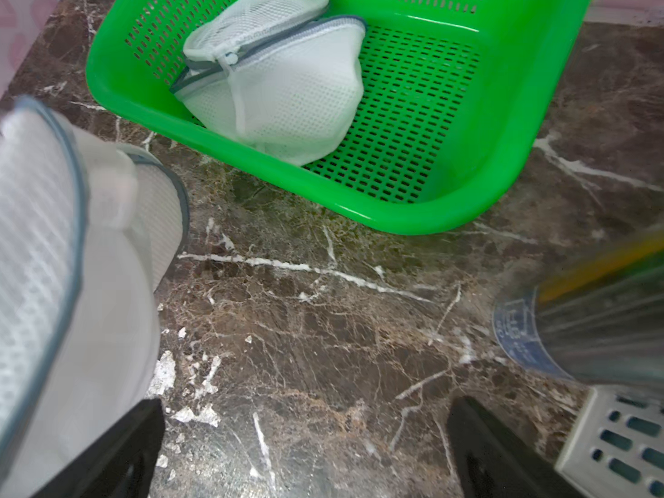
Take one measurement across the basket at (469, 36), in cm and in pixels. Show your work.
True size ≈ 33.8 cm
Opposite edges: (98, 102), (548, 102)
Size in the image = 548 - 98 = 450 px
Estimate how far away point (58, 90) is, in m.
0.451
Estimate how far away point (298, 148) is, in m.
0.287
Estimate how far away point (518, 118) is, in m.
0.176
